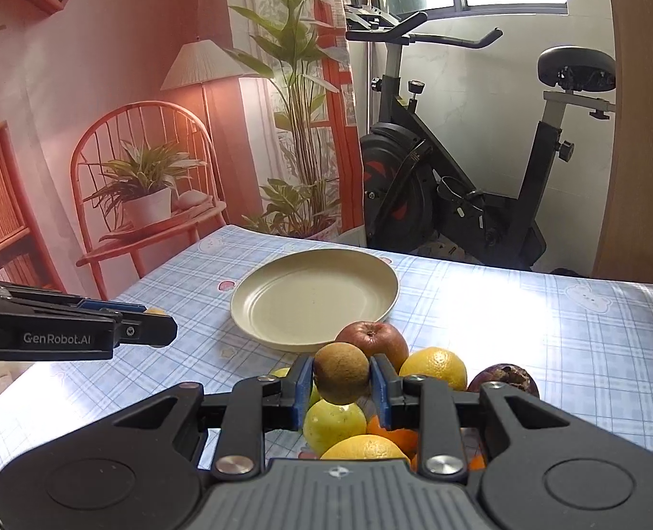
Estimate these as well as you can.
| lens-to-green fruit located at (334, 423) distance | 23.1 cm |
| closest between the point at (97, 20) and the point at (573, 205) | the point at (97, 20) |
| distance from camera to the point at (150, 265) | 93.0 cm |
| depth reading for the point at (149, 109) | 77.8 cm |
